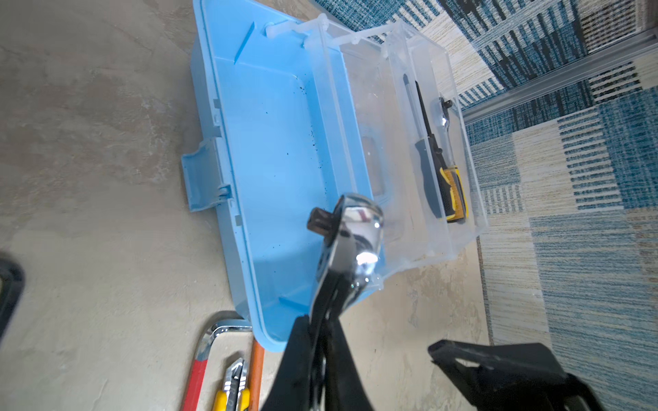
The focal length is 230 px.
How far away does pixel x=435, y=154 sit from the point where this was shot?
Estimated at 245 mm.

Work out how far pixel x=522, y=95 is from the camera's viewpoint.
597 mm.

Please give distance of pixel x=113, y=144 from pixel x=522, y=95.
The distance is about 840 mm.

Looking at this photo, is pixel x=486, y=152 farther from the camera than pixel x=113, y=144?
Yes

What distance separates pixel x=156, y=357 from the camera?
The camera is 180 mm from pixel x=156, y=357.

